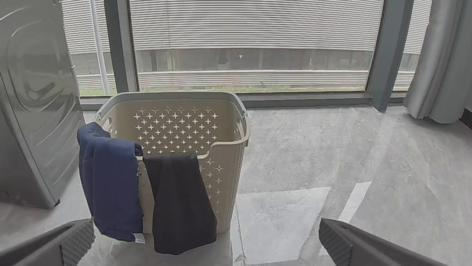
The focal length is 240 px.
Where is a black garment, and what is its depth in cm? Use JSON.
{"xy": [179, 197], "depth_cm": 50.6}
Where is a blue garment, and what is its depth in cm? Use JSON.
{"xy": [115, 183], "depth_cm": 48.9}
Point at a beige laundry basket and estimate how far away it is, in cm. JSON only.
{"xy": [233, 127], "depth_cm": 70.7}
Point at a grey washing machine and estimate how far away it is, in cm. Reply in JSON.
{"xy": [22, 48], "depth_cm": 58.6}
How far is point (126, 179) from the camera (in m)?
0.488
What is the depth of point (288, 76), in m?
1.375
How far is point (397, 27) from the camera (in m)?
1.078
